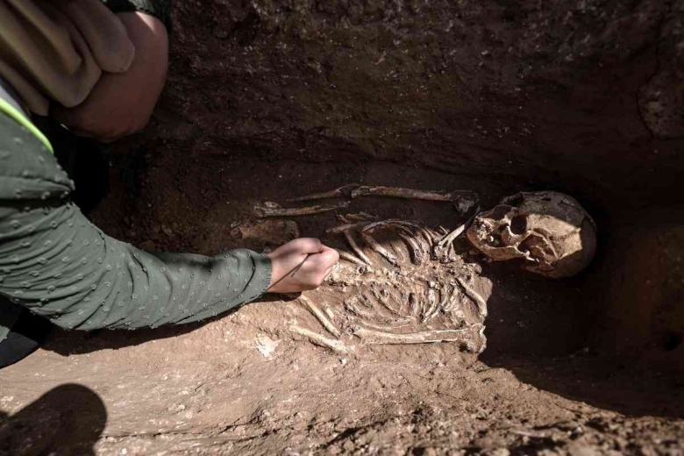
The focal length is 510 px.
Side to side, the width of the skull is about 126 mm.
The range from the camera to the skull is 789 mm.
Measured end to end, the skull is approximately 195 mm.
